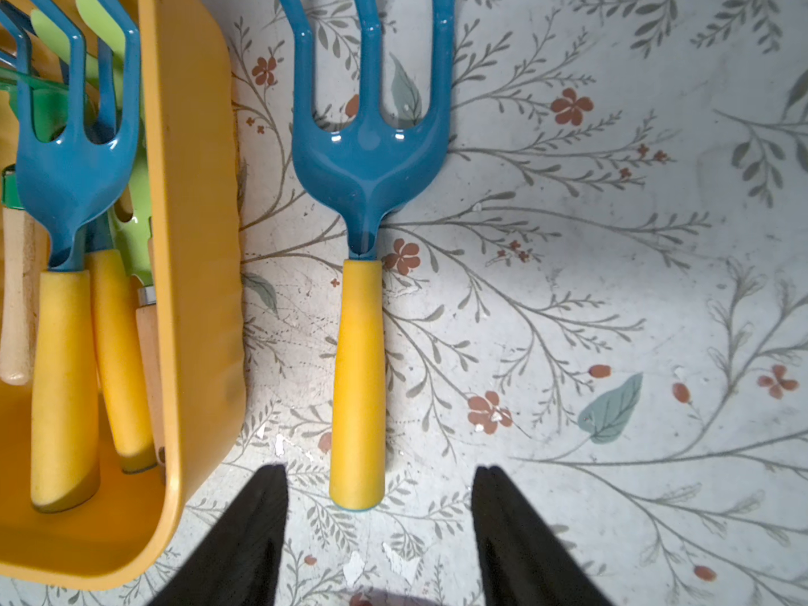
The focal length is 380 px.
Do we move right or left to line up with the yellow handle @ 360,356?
Left.
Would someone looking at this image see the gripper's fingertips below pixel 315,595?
No.
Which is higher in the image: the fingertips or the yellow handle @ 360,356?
The yellow handle @ 360,356.
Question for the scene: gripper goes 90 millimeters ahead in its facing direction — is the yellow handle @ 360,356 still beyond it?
No.
